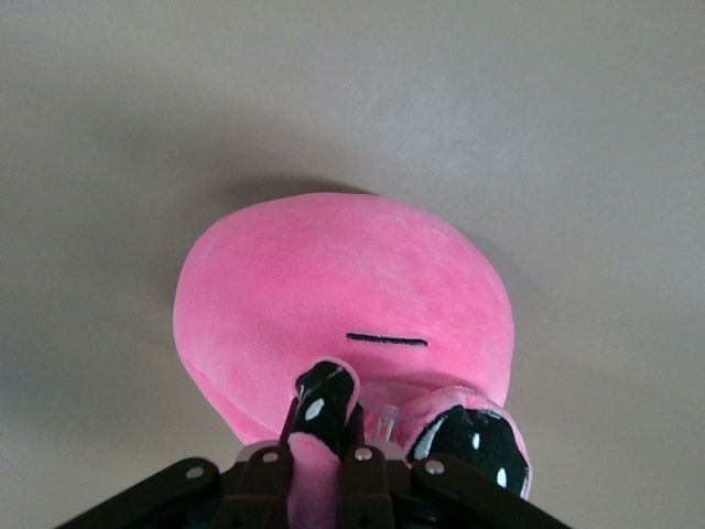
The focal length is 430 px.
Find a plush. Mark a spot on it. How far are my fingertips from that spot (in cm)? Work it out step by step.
Where the fingertips would meet: pixel (327, 421), depth ~ 16.4 cm
Plush: pixel (332, 300), depth ~ 18.5 cm
Ahead = object depth - fingertip depth = 18.5 - 16.4 = 2.1 cm
Right of the fingertips ~ 0.1 cm
Down from the fingertips ~ -4.5 cm
Straight-line distance = sqrt(ahead**2 + right**2 + down**2) = sqrt(2.1**2 + 0.1**2 + (-4.5)**2) = 5.0 cm
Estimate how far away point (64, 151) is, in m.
0.274
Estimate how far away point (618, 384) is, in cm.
34.1
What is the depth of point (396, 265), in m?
0.197
